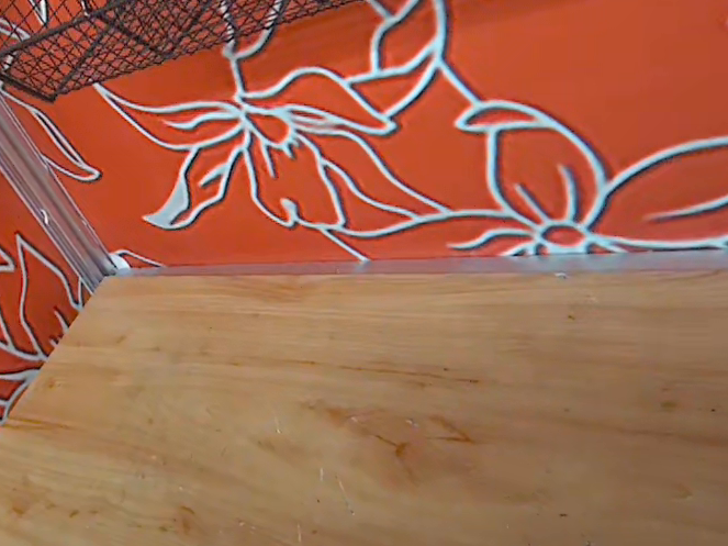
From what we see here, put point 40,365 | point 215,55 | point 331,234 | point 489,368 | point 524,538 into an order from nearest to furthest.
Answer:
1. point 524,538
2. point 489,368
3. point 215,55
4. point 331,234
5. point 40,365

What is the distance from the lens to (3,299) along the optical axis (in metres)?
0.76

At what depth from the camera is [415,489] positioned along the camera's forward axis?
1.636 ft

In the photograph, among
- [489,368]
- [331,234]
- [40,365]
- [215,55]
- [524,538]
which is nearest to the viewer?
[524,538]

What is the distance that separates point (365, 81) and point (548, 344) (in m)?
0.21

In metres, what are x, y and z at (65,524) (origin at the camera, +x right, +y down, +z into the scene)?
(-0.241, 0.198, 0.571)

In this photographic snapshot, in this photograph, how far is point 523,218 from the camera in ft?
2.03

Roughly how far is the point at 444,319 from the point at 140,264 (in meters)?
0.40

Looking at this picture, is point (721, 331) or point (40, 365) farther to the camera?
point (40, 365)

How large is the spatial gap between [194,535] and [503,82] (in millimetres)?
356

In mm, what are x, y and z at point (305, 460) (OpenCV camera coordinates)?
(-43, 125, 541)

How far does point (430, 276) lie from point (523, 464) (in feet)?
0.60

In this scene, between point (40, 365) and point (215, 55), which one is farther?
point (40, 365)

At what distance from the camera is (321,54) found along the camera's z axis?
1.893ft

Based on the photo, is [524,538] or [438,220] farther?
[438,220]

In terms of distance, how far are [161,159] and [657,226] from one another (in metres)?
0.40

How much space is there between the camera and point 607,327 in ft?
1.79

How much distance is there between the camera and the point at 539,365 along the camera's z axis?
540mm

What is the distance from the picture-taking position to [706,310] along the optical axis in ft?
1.74

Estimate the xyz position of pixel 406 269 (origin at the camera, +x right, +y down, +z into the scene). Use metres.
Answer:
(0.027, -0.002, 0.666)

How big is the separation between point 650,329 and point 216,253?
39.9 cm

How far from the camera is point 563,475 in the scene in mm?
479

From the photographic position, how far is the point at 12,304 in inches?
30.35
